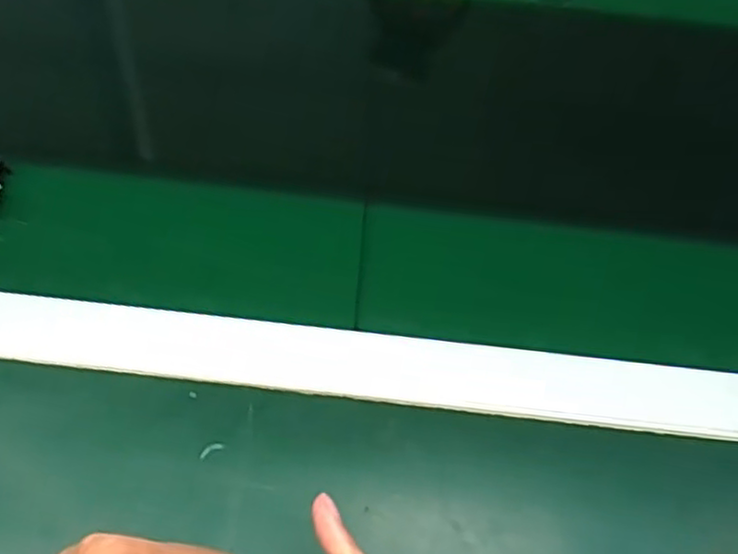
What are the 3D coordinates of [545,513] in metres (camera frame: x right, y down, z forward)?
(0.089, 0.123, 0.374)

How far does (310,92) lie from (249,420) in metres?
0.945

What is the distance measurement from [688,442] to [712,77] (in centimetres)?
104.7

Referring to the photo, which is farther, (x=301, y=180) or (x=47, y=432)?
(x=301, y=180)

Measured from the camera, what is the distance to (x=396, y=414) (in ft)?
1.288

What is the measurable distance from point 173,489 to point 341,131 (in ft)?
3.364

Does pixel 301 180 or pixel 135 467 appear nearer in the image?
pixel 135 467

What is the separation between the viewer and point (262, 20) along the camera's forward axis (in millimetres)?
1147

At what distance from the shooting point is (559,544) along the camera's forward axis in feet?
1.202

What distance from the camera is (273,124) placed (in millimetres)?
1243

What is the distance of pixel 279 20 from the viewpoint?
115.6 cm

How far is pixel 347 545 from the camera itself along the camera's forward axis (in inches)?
11.61

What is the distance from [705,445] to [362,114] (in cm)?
101.6

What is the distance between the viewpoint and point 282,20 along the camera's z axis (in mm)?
1156

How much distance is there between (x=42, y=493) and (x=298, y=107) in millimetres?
982

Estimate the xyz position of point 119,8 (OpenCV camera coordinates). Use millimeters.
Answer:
(-262, -275, 736)

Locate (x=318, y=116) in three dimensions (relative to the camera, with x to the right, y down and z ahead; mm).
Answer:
(-97, -276, 1267)

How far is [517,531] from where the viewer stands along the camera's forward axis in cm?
36.8

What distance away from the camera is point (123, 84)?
31.95 inches

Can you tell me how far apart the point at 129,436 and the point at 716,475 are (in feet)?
1.029
